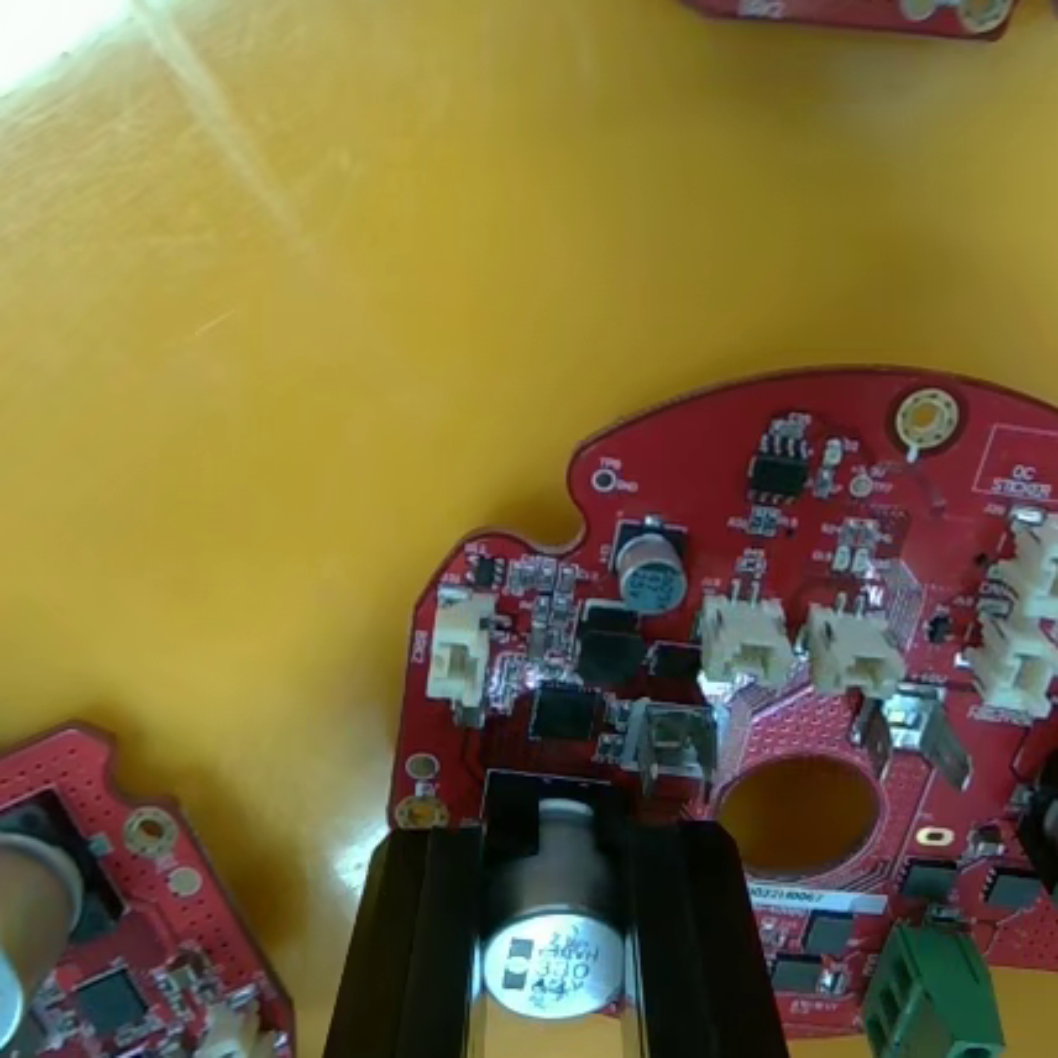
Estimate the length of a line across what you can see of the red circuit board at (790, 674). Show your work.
Physical size ≈ 6.8 cm
Edge pixels: (451, 559), (1041, 760)
Size in the image = √((1041 - 451)² + (760 - 559)²) = 623 px
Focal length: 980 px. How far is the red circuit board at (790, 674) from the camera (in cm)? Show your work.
Depth = focal length · physical size / size in the image = 980 · 6.8 / 623 = 10.7 cm
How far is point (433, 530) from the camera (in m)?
0.105
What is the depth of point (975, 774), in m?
0.106
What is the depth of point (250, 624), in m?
0.105
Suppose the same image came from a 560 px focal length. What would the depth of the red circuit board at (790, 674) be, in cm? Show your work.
Depth = focal length · physical size / size in the image = 560 · 6.8 / 623 = 6.1 cm
